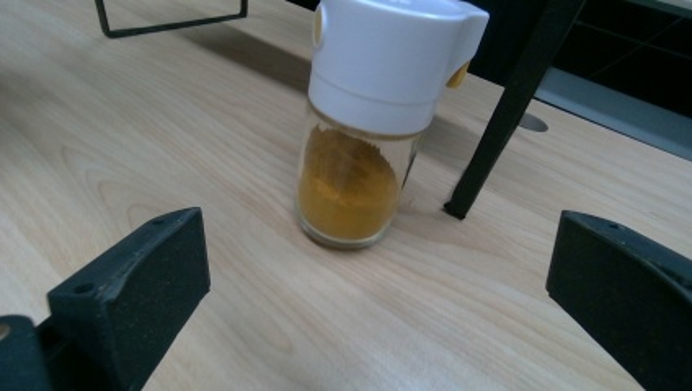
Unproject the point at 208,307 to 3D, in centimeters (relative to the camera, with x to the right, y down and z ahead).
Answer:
(-7.5, 6.1, 19.2)

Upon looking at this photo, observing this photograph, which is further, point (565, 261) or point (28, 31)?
point (28, 31)

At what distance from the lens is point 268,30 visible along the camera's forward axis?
556 millimetres

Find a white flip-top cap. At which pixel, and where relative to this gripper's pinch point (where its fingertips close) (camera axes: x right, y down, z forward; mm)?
[390, 57], offset (13, -72, 57)

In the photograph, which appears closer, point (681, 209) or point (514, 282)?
point (514, 282)

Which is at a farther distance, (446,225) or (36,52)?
(36,52)

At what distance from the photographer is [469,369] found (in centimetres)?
19.1

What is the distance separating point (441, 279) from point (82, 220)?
9.16 inches

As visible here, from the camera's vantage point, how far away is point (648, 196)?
0.37 m

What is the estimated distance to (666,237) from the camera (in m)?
0.32

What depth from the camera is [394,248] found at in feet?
0.82

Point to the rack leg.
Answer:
(510, 106)

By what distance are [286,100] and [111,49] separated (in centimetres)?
22.0

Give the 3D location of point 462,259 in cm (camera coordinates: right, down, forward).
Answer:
(8.3, 4.6, 25.2)

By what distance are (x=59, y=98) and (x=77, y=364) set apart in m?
0.35

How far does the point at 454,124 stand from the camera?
1.362ft

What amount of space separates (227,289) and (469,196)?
0.19m

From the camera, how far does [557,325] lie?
22.4 cm

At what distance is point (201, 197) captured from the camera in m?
0.25
